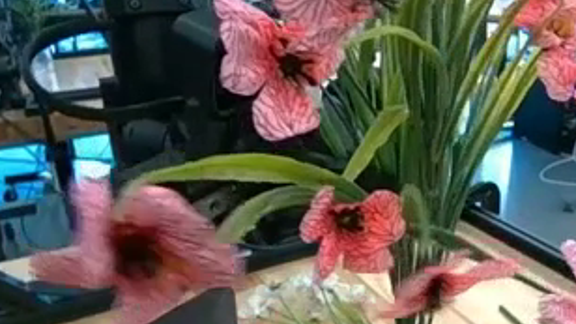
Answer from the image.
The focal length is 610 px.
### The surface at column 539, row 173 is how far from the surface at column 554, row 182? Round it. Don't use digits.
Fifteen centimetres

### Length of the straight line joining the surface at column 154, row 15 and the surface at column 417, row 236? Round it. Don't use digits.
Twenty-one centimetres

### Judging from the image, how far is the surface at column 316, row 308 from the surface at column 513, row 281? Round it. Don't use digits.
Twenty-one centimetres

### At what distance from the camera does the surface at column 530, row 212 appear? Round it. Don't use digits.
Two hundred sixty-eight centimetres

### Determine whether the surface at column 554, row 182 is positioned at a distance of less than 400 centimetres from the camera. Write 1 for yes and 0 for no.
1

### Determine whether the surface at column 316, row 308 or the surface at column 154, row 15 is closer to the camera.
The surface at column 154, row 15

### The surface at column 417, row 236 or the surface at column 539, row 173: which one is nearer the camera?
The surface at column 417, row 236

